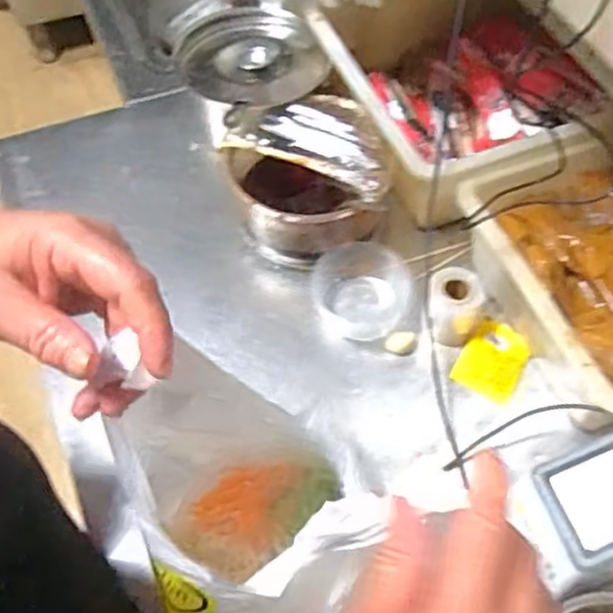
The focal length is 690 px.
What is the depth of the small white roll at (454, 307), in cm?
67.4
